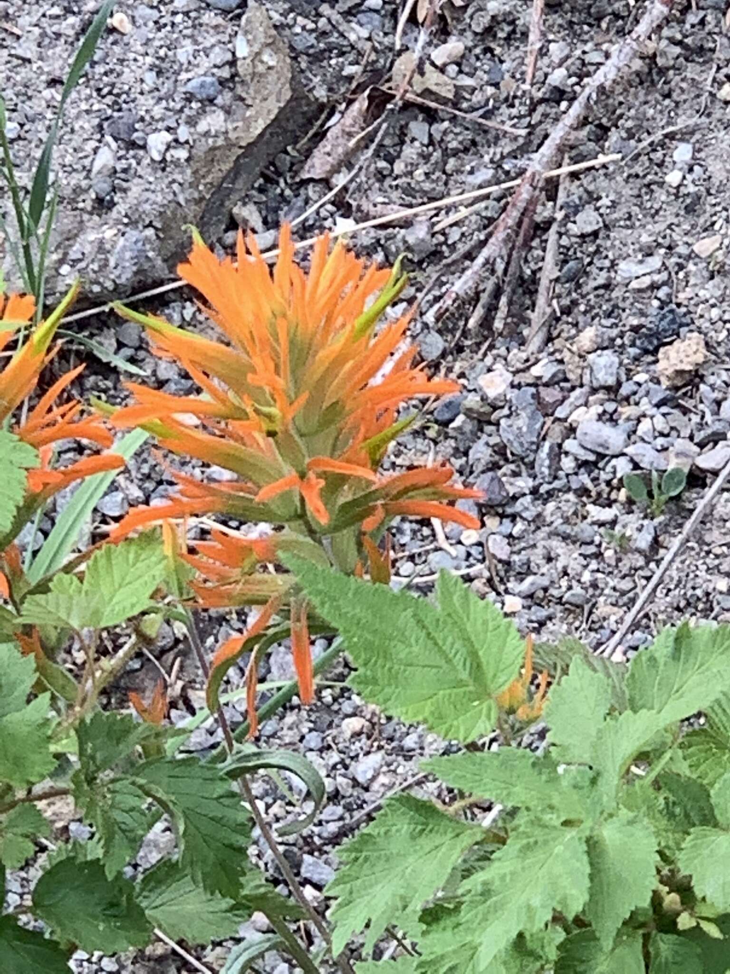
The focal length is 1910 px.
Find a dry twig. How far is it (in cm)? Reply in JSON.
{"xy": [546, 279], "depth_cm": 44.8}
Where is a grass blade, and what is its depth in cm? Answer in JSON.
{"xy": [78, 513], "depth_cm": 38.3}
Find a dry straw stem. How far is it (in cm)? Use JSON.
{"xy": [350, 231], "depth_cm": 45.8}
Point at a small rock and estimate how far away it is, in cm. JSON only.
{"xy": [523, 423], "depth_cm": 43.0}
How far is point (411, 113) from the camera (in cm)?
47.5
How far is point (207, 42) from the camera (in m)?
0.47
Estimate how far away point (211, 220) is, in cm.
46.1
